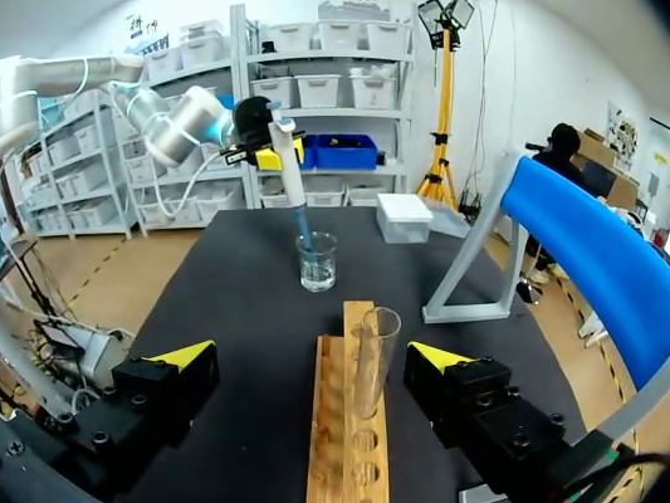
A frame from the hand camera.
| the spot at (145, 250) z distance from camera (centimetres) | 186.0 |
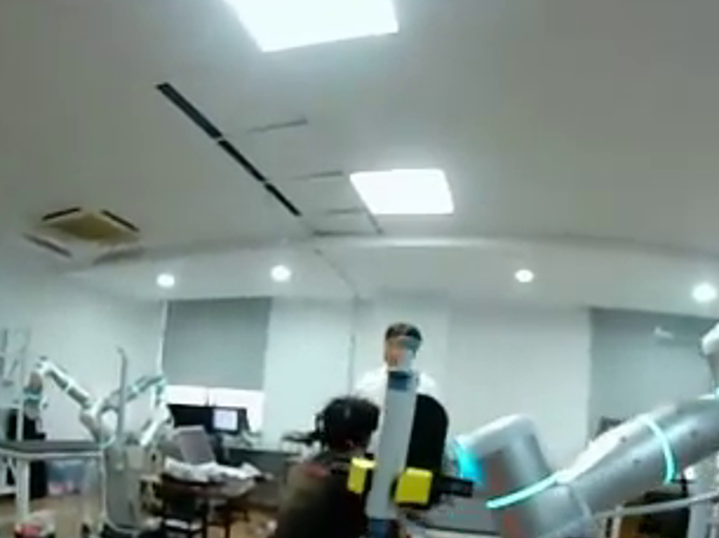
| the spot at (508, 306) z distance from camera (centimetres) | 534.2 |
